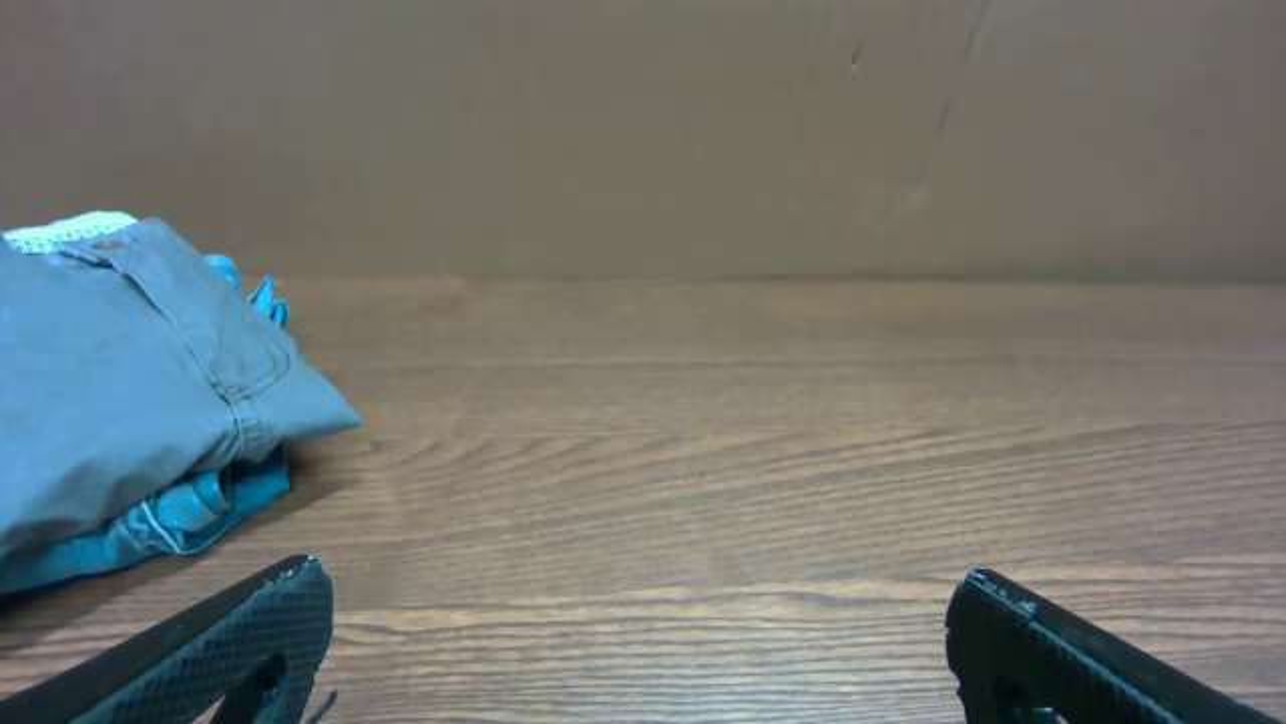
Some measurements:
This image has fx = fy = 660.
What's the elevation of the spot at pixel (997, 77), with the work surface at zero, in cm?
19.5 cm

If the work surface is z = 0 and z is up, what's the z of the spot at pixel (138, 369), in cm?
8.3 cm

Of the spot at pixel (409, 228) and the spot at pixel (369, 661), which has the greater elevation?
the spot at pixel (409, 228)

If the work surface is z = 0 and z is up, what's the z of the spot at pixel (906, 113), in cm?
16.2 cm

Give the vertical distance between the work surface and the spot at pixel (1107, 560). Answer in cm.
0.0 cm

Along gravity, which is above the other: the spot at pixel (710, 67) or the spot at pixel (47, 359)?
the spot at pixel (710, 67)

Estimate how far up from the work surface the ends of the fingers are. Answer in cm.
17.0 cm

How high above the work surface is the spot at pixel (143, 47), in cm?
18.2 cm

